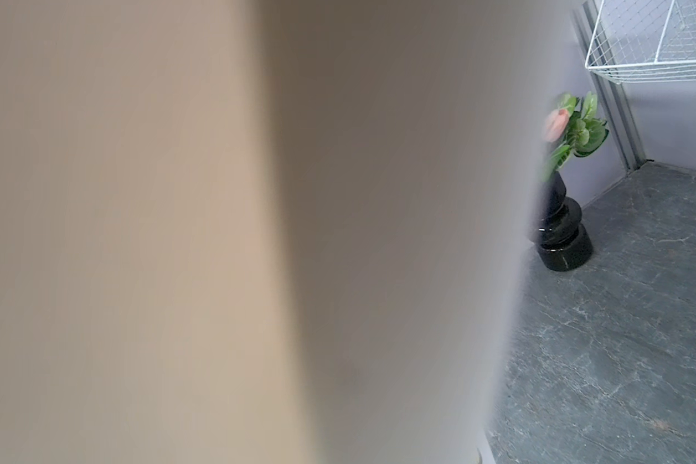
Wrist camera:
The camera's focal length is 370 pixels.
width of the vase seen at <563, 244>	0.076 meters
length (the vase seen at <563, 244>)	0.162 meters
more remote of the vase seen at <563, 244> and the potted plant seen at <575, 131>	the vase
